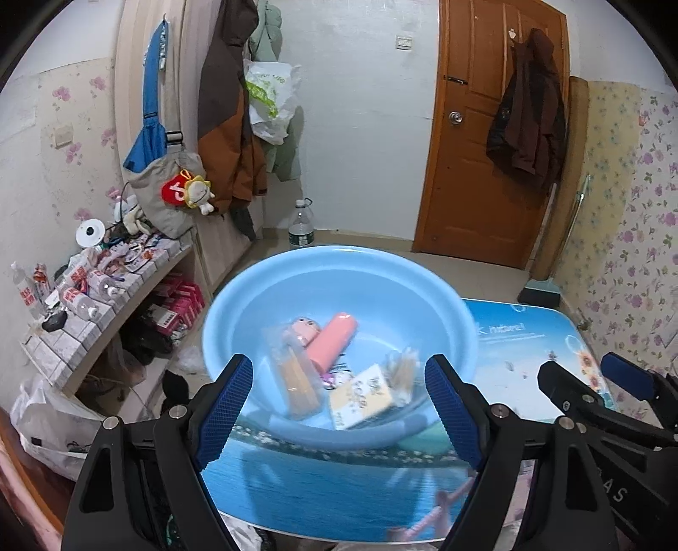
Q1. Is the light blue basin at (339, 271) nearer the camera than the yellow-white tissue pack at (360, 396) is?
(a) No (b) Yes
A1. a

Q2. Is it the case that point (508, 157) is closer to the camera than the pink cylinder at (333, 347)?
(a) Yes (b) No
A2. b

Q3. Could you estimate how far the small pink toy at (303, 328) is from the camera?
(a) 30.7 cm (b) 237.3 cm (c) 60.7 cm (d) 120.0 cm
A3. a

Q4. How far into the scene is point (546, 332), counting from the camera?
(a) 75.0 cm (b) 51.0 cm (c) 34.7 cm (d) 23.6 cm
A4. c

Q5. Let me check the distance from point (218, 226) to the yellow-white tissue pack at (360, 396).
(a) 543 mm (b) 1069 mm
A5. b

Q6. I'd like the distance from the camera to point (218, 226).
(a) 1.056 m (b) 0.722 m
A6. a

